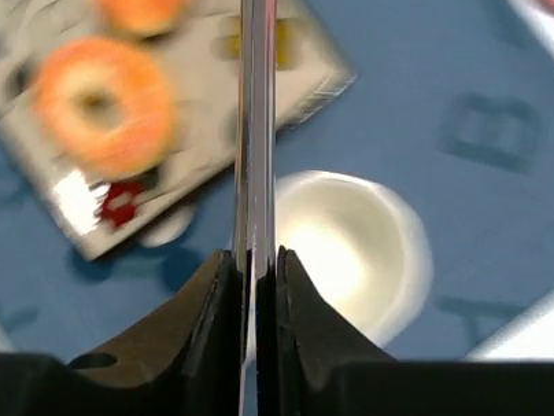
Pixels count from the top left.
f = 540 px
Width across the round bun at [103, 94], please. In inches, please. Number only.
3
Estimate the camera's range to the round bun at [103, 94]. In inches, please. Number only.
14
